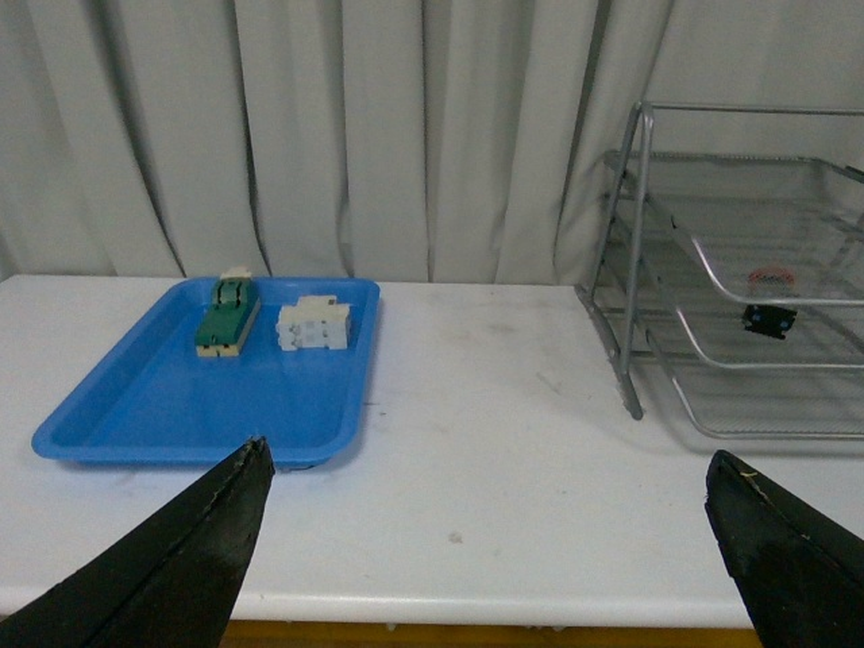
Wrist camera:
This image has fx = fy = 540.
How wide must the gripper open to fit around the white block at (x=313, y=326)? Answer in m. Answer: The physical width of the white block at (x=313, y=326) comes out to 0.078 metres.
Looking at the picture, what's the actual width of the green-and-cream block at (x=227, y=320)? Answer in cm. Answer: A gripper closing on the green-and-cream block at (x=227, y=320) needs an opening of about 5.5 centimetres.
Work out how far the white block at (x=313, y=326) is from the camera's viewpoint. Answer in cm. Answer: Along the camera's viewing axis, the white block at (x=313, y=326) is 59.6 centimetres out.
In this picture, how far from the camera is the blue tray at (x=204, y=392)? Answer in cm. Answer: From the viewpoint of this photo, the blue tray at (x=204, y=392) is 54.8 centimetres away.
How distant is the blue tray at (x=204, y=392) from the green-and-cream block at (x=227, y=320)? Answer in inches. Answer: The real-world distance between the green-and-cream block at (x=227, y=320) and the blue tray at (x=204, y=392) is approximately 3.8 inches.
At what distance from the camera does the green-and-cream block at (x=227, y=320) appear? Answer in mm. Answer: Measured from the camera, the green-and-cream block at (x=227, y=320) is 608 millimetres away.
